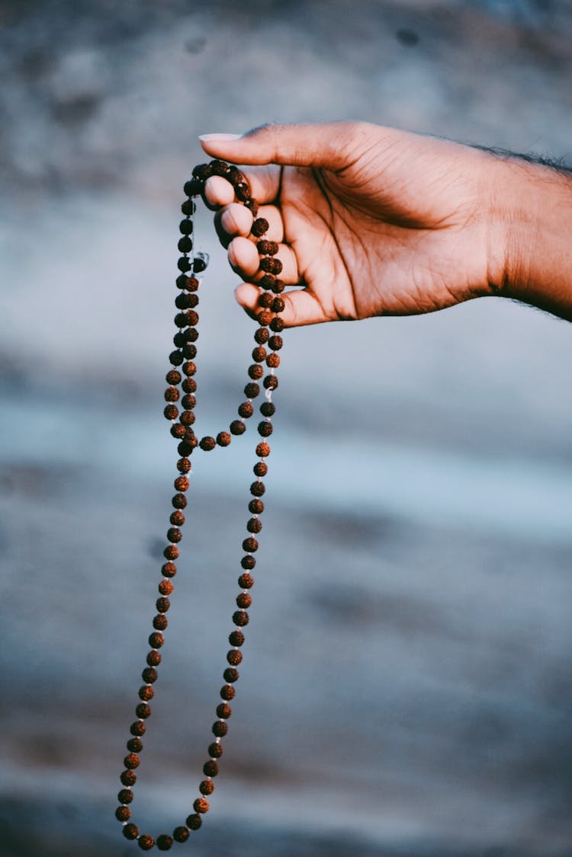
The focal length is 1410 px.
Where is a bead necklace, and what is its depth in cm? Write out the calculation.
Position in the image: (181, 484)
Edge pixels: (166, 849), (239, 171)
Size in the image = sqrt((239 - 166)^2 + (849 - 171)^2) = 682 px
Actual size: about 29.0 cm
Depth = focal length * actual size / size in the image = 1410 * 29.0 / 682 = 60.0 cm
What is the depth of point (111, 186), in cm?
74.7
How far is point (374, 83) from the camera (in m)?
0.75
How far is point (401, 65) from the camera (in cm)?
75.3
